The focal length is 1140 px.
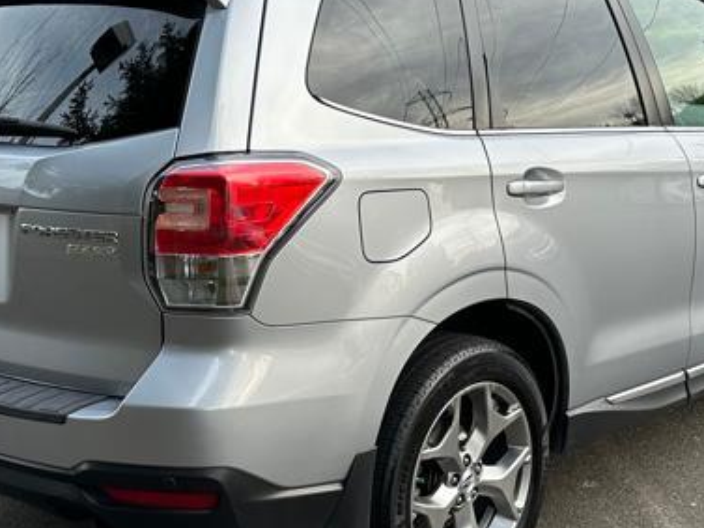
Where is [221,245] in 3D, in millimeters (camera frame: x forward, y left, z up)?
(2487, 285, 41)

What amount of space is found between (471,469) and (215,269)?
3.44ft

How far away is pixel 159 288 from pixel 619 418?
68.4 inches

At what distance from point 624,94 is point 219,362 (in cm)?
179

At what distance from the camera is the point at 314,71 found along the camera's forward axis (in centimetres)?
273

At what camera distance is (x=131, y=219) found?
2.53 metres

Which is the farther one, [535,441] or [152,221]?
[535,441]

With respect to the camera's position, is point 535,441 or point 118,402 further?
point 535,441

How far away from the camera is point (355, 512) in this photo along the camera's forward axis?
2.74 metres

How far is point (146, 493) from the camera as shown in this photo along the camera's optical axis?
2.54 metres

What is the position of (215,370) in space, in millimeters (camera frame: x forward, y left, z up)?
(2492, 298, -233)

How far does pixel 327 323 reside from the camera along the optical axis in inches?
103

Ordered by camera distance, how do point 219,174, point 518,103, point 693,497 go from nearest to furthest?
1. point 219,174
2. point 518,103
3. point 693,497

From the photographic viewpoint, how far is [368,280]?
2681 mm

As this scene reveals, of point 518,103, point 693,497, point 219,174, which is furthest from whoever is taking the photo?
point 693,497

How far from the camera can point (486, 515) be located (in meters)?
3.26

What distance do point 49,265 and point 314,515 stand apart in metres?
0.85

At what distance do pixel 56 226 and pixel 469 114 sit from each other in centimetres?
114

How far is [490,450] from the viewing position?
10.7 ft

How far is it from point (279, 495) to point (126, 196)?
0.76 m

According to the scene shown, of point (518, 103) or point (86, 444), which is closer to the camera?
point (86, 444)

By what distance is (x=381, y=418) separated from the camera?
2.77m

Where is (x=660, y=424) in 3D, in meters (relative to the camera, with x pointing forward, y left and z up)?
(4.68, -1.27, -0.66)
